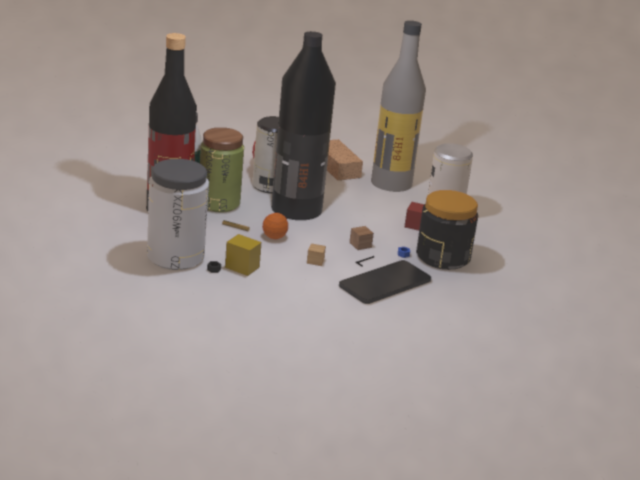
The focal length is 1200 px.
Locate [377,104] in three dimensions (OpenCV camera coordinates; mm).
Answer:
(121, -285, 2532)

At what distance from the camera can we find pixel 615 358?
1.730 m

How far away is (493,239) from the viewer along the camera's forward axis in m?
2.028

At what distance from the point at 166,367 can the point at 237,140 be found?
501 millimetres

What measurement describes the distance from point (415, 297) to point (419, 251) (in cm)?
12.1

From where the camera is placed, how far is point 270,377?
1.606 metres

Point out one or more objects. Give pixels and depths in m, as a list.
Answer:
- jar [223,167]: 1.976 m

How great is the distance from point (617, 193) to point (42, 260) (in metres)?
1.068

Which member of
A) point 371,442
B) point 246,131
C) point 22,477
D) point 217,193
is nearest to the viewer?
point 22,477

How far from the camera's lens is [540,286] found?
1.898 metres

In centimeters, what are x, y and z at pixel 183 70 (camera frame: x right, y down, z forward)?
(-21.5, -26.7, 189.5)

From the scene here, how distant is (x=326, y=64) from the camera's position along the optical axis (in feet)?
6.337

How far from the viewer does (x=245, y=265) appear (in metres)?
1.834

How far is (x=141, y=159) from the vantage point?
2178 millimetres

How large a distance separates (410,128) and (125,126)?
567 mm

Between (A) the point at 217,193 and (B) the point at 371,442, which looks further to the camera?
(A) the point at 217,193

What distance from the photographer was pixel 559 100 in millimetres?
2658

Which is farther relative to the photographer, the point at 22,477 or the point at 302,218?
the point at 302,218
